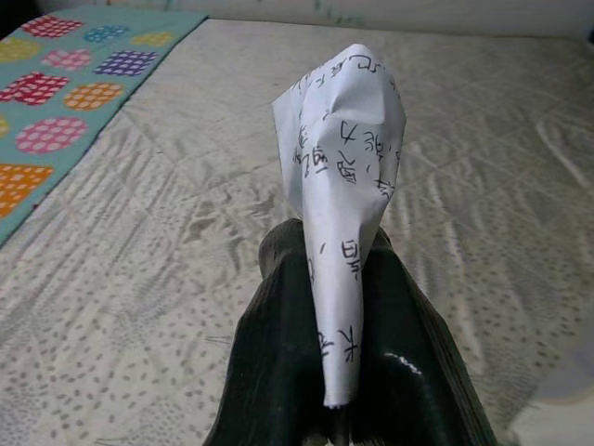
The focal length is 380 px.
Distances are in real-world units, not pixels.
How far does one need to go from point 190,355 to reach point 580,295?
52.8cm

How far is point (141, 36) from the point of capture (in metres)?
1.094

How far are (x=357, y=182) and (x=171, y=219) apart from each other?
0.573 meters

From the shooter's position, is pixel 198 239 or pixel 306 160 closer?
pixel 306 160

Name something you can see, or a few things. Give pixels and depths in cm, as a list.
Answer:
- crumpled white paper (348, 158): 6.8 cm

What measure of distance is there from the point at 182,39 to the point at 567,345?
3.800ft

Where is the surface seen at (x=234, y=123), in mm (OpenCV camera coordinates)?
(-135, -210, 799)

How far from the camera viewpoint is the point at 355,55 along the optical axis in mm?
74

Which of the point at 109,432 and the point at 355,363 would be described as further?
the point at 109,432

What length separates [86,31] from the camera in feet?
3.612

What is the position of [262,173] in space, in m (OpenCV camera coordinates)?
(-0.065, -0.088, 0.684)

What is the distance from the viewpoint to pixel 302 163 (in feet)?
0.227

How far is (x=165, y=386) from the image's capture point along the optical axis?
1.374ft

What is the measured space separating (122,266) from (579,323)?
622 millimetres

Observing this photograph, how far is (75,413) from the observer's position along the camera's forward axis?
15.67 inches

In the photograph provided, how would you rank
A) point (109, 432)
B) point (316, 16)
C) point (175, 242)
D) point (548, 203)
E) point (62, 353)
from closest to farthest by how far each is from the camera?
point (109, 432), point (62, 353), point (175, 242), point (548, 203), point (316, 16)

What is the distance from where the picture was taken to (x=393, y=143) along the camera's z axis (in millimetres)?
74

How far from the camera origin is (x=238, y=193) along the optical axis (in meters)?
0.645
